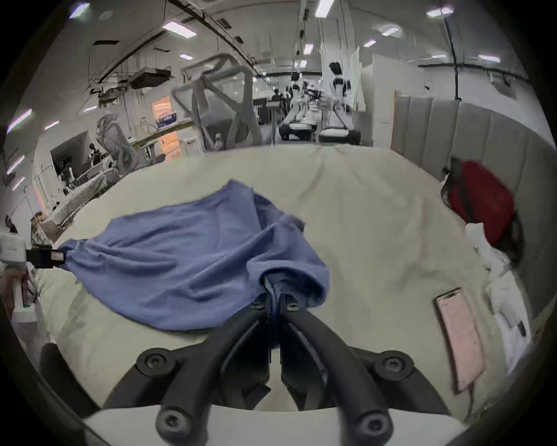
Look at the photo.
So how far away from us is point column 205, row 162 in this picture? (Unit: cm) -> 74.7 centimeters
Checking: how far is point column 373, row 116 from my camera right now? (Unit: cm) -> 209.4 centimeters
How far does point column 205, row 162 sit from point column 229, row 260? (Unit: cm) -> 72.8 centimeters
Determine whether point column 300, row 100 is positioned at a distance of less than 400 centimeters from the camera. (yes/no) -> yes
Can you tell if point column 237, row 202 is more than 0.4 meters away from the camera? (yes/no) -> no
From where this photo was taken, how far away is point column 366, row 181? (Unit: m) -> 0.442 meters
